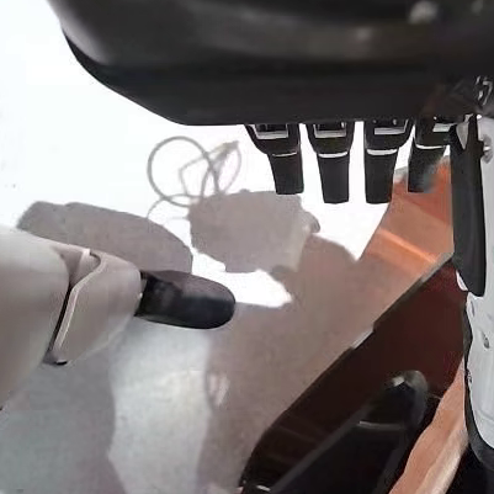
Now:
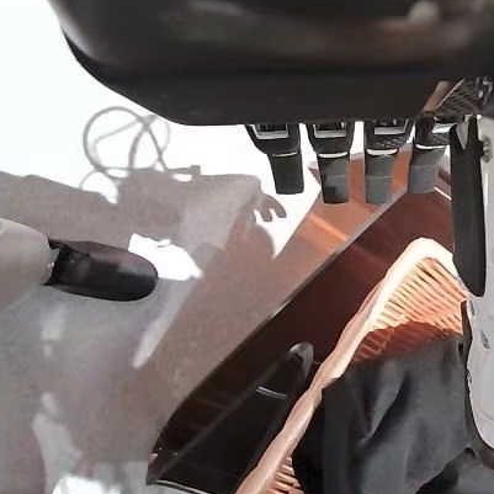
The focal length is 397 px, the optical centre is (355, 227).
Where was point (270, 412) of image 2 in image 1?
[374, 448]
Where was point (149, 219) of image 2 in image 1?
[221, 245]
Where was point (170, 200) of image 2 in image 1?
[239, 225]
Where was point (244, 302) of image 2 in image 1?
[320, 325]
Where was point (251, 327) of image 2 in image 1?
[329, 350]
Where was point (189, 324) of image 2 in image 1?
[267, 350]
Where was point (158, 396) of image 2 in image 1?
[241, 425]
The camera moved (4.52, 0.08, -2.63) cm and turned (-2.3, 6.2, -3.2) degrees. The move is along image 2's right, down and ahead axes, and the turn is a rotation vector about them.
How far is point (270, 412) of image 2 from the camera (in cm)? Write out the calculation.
Same point in image 1: (374, 448)
Lens distortion: small
Corrected for the turn = (374, 448) rotated by (2.3, -6.2, 3.2) degrees = (319, 428)
Disparity in x = 319 - 270 = 49 px
Pixels from centre = 319 - 355 = -36 px
Depth = (focal length × move right - pixels from centre × move ahead) / disparity = (397 × 4.52 - (-36) × (-2.63)) / 49 = (1794.44 - 94.68) / 49 = 1699.76 / 49 = 34.7 cm
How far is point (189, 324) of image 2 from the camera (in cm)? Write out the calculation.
Same point in image 1: (267, 350)
Lens distortion: small
Corrected for the turn = (267, 350) rotated by (2.3, -6.2, 3.2) degrees = (215, 330)
Disparity in x = 215 - 189 = 26 px
Pixels from centre = 215 - 355 = -140 px
Depth = (focal length × move right - pixels from centre × move ahead) / disparity = (397 × 4.52 - (-140) × (-2.63)) / 26 = (1794.44 - 368.2) / 26 = 1426.24 / 26 = 54.9 cm
